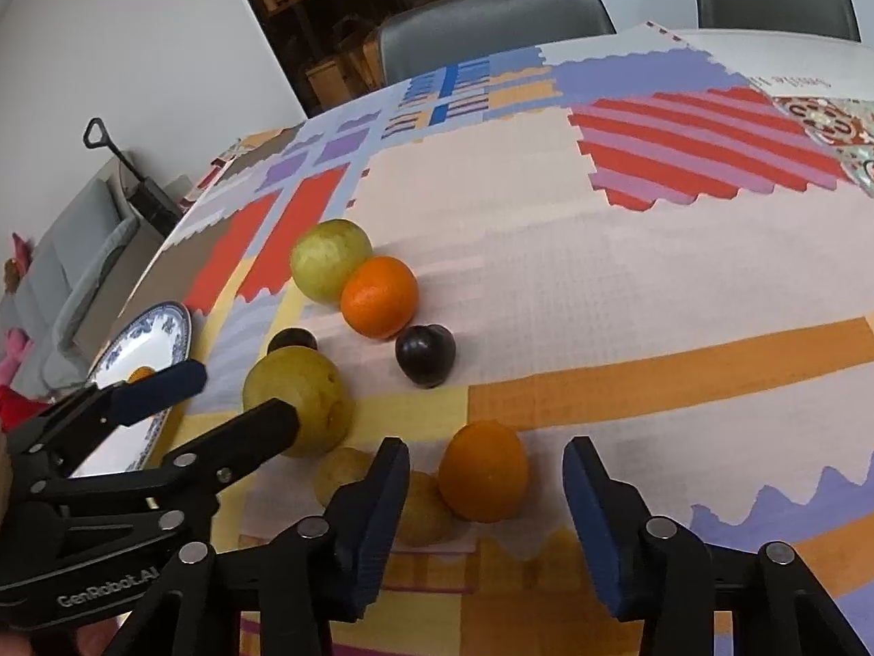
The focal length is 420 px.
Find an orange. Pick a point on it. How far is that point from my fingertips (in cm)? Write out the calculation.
Where the fingertips would meet: pixel (489, 451), depth ~ 12.9 cm
Orange: pixel (485, 467), depth ~ 13.2 cm
Forward = object depth - fingertip depth = 13.2 - 12.9 = 0.3 cm
Right of the fingertips ~ -0.1 cm
Down from the fingertips ~ 0.6 cm
Distance = sqrt(forward**2 + right**2 + down**2) = sqrt(0.3**2 + (-0.1)**2 + 0.6**2) = 0.7 cm
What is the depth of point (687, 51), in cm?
38.5
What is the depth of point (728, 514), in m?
0.120
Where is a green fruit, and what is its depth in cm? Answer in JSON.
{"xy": [329, 251], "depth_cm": 21.2}
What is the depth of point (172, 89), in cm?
119.9
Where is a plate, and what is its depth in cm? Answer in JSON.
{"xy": [155, 340], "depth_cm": 29.0}
